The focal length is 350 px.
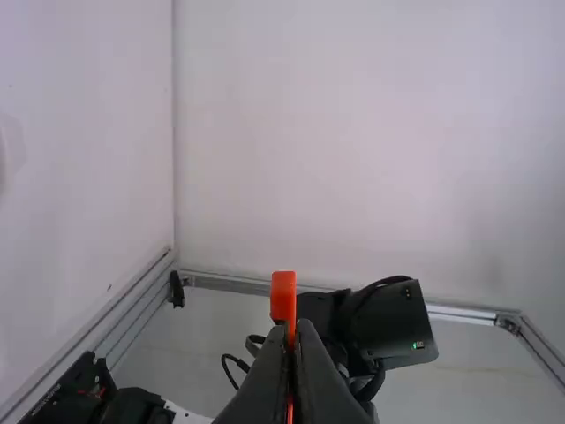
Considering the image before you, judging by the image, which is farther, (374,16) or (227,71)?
(227,71)

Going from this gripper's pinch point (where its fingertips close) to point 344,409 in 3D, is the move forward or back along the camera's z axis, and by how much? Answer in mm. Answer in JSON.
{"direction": "back", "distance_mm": 40}

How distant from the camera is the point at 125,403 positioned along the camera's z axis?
46.3 centimetres

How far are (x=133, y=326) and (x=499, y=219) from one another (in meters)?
0.927

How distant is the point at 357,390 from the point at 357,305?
87 mm

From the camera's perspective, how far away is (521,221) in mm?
885

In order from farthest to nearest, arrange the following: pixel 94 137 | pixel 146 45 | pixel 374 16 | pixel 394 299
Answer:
pixel 374 16 > pixel 146 45 > pixel 94 137 > pixel 394 299

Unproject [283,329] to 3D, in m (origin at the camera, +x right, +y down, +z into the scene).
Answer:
(-0.002, 0.028, 0.084)

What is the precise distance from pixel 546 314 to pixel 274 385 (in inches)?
46.46

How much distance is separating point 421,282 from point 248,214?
0.521m

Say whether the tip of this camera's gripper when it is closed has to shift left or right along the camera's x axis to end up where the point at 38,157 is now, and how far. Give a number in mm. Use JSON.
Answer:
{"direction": "left", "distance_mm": 346}

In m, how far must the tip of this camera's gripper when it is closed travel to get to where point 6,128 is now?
0.493

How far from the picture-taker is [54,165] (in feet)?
1.641

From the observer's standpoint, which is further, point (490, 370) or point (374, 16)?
point (490, 370)

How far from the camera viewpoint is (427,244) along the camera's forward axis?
36.57 inches

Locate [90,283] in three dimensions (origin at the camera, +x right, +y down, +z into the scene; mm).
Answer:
(-364, 125, 622)

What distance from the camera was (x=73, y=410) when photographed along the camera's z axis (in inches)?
18.81

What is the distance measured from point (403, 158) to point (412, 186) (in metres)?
0.078

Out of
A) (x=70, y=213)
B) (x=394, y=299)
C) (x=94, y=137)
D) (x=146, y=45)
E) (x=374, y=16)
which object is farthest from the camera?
(x=374, y=16)

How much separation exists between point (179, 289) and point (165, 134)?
0.413 m

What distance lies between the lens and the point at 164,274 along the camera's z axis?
901 mm

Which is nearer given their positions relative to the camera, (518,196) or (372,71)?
(372,71)

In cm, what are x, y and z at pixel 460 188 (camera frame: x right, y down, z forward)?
(43.4, -6.8, 87.4)

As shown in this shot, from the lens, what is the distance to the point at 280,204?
3.085 feet

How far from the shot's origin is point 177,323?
1031 mm

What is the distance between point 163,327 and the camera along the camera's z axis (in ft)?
3.312

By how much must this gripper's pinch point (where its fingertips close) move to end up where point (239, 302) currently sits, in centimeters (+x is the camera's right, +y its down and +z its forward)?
(-14.7, 21.8, 90.5)
